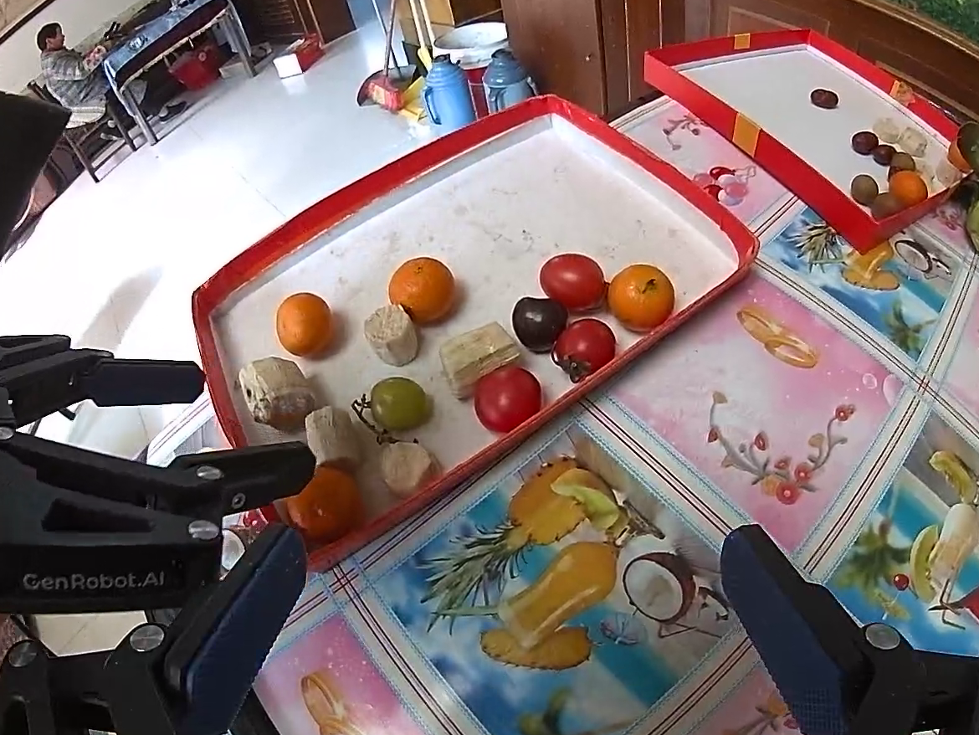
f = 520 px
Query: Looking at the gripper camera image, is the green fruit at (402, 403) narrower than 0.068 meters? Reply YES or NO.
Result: YES
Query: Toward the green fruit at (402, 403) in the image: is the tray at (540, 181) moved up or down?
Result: down
